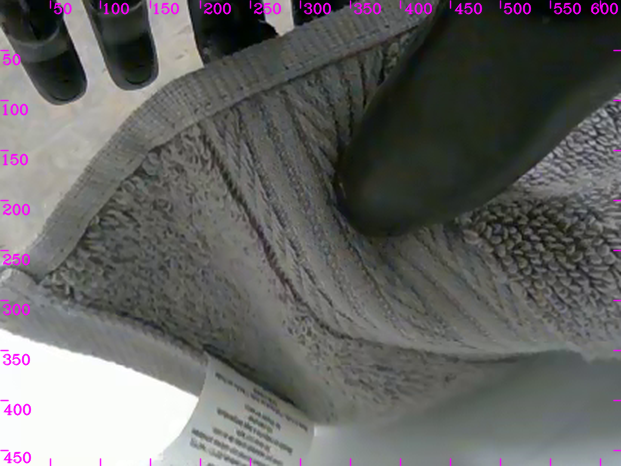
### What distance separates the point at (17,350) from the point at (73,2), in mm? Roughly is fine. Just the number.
340

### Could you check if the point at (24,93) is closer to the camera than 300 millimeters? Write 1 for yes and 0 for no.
0

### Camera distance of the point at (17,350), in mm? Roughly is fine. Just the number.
486

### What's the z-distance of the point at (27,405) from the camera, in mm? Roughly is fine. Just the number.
385

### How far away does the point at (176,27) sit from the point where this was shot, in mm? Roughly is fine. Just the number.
616

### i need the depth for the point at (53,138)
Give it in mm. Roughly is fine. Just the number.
603

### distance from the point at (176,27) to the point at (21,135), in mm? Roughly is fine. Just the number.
195

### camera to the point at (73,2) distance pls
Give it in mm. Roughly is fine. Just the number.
576

